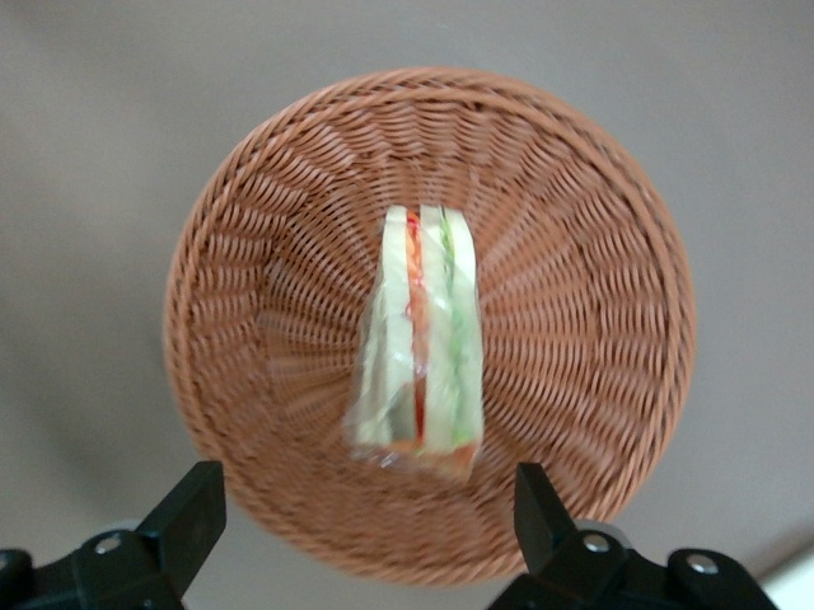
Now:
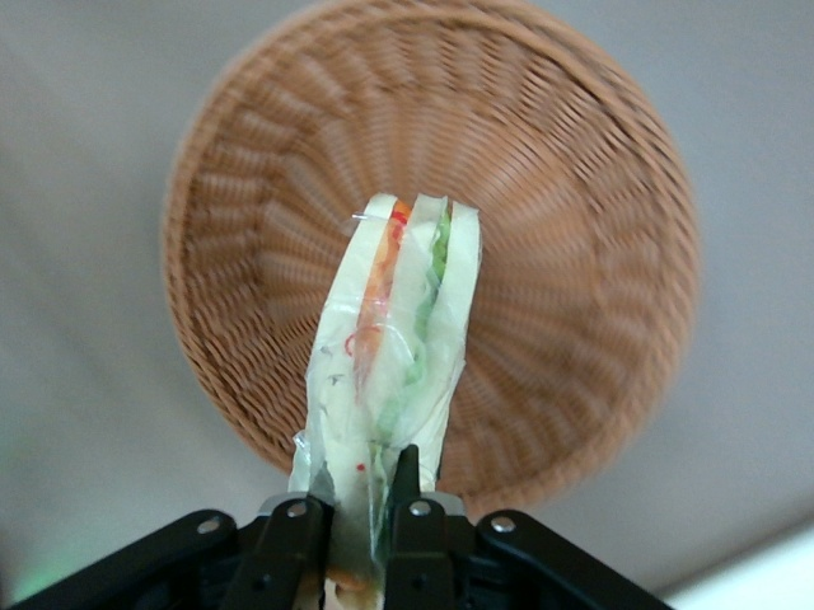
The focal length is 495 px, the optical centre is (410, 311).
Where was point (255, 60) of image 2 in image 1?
[280, 128]
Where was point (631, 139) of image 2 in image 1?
[630, 210]
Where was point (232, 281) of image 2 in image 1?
[233, 343]
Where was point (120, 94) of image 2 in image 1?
[112, 151]
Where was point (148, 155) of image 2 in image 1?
[139, 213]
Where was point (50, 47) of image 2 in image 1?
[35, 102]
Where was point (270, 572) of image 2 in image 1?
on the gripper
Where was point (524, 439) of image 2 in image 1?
hidden
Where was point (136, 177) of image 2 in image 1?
[124, 235]
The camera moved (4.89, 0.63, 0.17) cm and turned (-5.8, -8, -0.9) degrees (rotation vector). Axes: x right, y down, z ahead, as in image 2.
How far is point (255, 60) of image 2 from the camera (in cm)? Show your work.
Match in image 1: (280, 128)
Lens distortion: small
With the camera's turn undone = (280, 128) rotated by (5.8, 8, 0.9) degrees = (351, 73)
Disparity in x = 351 − 255 = 96 px
Pixels from centre = 351 − 410 = -59 px
Depth = (focal length × move right − pixels from centre × move ahead) ÷ disparity = (495 × 4.89 − (-59) × 0.17) ÷ 96 = (2420.55 − (-10.03)) ÷ 96 = 2430.58 ÷ 96 = 25.3 cm
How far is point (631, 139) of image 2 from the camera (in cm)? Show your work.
Match in image 1: (630, 210)
Lens distortion: small
With the camera's turn undone = (630, 210) rotated by (5.8, 8, 0.9) degrees = (729, 151)
Disparity in x = 729 − 631 = 98 px
Pixels from centre = 729 − 410 = 319 px
Depth = (focal length × move right − pixels from centre × move ahead) ÷ disparity = (495 × 4.89 − 319 × 0.17) ÷ 98 = (2420.55 − 54.23) ÷ 98 = 2366.32 ÷ 98 = 24.1 cm
